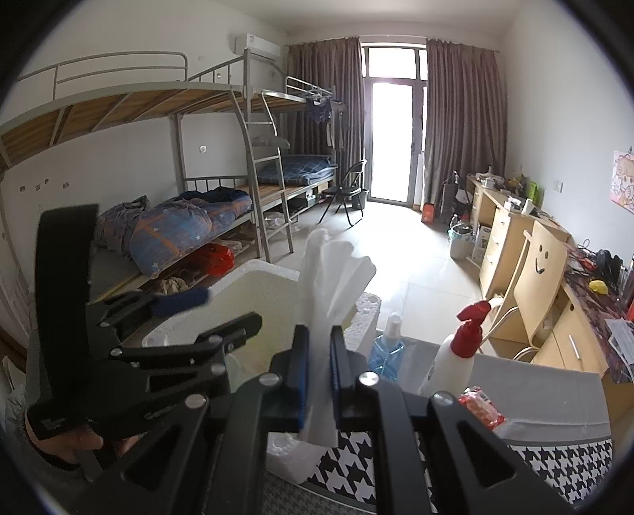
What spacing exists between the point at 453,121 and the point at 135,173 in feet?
12.244

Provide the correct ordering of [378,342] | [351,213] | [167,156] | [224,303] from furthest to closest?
[351,213] → [167,156] → [378,342] → [224,303]

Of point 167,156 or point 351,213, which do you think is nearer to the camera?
point 167,156

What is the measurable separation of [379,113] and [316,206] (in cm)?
173.4

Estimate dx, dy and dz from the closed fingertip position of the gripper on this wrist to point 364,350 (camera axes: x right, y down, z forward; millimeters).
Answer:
(41, 34, 74)

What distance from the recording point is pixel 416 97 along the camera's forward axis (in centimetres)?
260.1

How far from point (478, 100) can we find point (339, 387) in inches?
147.02

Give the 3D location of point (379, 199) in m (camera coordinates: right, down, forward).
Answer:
(0.974, -1.105, 3.593)

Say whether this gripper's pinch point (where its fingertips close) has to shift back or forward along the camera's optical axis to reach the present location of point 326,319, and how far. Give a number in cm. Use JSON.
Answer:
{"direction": "back", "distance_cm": 1.8}

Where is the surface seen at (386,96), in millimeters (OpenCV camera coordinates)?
(1002, -2525, 2768)

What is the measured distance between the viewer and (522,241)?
1133 millimetres

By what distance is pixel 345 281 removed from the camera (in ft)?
0.419

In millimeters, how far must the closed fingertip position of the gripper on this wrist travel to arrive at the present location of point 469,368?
153

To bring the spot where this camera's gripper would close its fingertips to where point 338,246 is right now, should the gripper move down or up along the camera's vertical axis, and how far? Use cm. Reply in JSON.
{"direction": "up", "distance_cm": 5.0}

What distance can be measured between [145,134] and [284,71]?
255.7 centimetres

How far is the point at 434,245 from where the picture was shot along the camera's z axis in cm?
236.7

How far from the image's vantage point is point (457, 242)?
204.1cm

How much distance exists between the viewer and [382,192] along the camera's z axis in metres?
3.534

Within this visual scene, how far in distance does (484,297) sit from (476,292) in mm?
157

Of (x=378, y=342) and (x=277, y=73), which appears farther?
(x=277, y=73)

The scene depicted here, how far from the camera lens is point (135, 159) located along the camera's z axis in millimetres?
1543

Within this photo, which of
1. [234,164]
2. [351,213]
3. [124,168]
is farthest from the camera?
[351,213]

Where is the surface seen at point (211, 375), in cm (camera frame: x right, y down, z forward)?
(-5.1, 5.0, 10.0)

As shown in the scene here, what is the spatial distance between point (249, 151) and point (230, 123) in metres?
1.478

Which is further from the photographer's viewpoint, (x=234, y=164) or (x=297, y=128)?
(x=297, y=128)

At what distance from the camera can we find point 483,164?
2.517m

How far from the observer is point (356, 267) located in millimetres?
136
